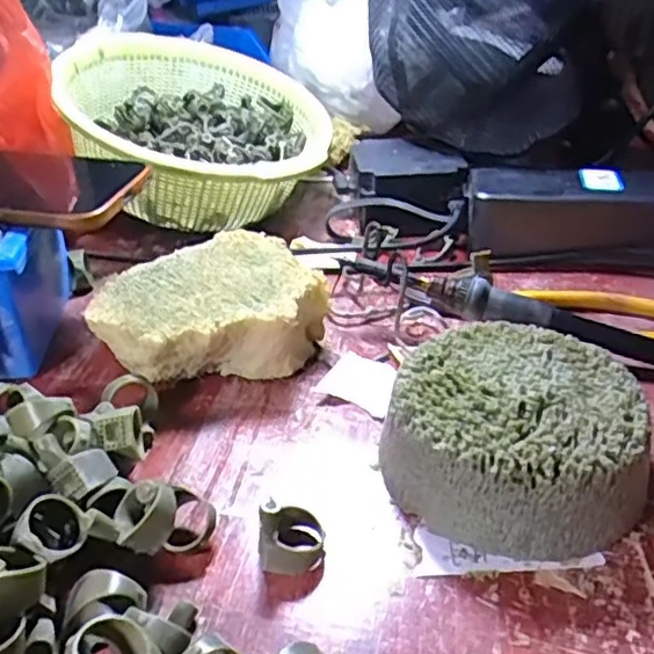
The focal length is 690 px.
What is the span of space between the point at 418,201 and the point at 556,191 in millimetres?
92

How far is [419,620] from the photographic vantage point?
0.811 ft

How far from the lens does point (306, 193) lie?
1.930ft

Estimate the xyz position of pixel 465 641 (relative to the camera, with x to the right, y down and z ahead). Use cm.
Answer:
(4.8, 10.9, 24.0)

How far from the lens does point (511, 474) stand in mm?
253

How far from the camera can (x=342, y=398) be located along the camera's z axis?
0.35m

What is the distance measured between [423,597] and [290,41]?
1.684 ft

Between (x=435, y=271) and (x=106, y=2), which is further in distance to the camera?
(x=106, y=2)

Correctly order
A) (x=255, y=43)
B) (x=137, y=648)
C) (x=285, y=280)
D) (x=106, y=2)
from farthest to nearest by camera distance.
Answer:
(x=255, y=43), (x=106, y=2), (x=285, y=280), (x=137, y=648)

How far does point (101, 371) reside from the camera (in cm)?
37.3

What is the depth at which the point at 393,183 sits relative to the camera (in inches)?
18.83

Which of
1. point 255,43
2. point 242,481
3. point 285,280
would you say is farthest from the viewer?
point 255,43

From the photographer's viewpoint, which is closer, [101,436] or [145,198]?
[101,436]

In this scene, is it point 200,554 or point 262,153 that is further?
point 262,153

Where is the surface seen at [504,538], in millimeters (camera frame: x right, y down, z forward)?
(68, 81, 264)

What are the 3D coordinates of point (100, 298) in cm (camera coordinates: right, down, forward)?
(-11.8, -1.5, 36.0)

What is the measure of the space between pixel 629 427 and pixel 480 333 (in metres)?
0.08

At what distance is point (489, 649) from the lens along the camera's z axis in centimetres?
23.7

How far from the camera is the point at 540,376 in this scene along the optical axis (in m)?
0.29

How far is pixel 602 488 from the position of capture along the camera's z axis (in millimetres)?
255

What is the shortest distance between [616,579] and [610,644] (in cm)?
2.8

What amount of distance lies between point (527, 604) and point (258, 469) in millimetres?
125

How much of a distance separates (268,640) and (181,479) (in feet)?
0.30
